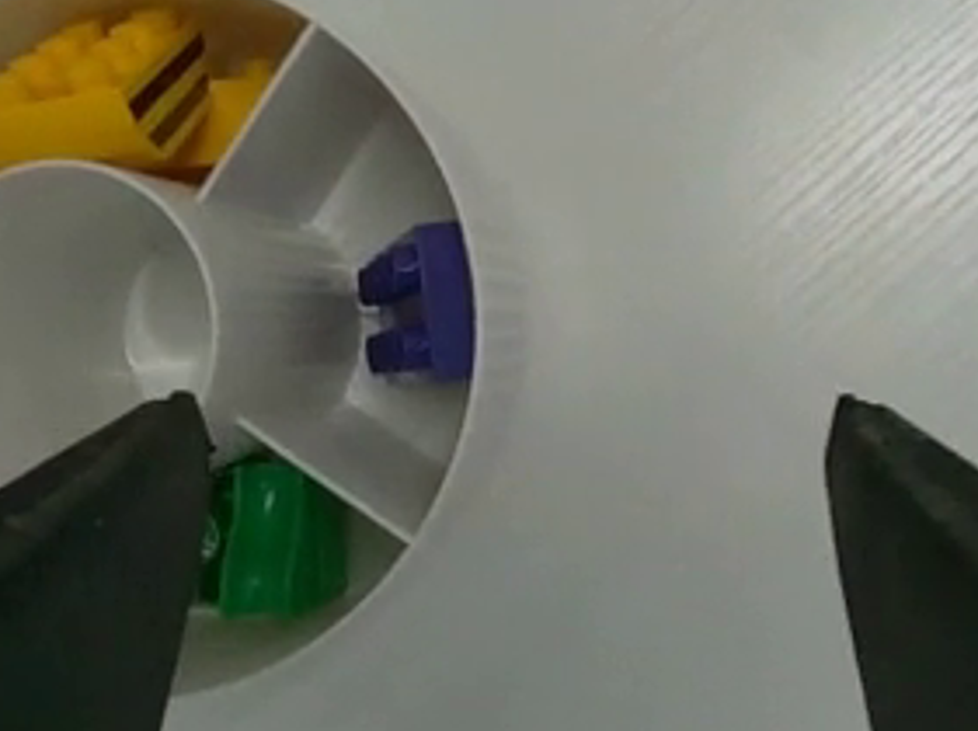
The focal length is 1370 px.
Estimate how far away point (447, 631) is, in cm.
35.3
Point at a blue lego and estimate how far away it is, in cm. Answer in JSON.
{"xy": [415, 280], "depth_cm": 27.3}
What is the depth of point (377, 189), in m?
0.337
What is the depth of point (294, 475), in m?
0.300
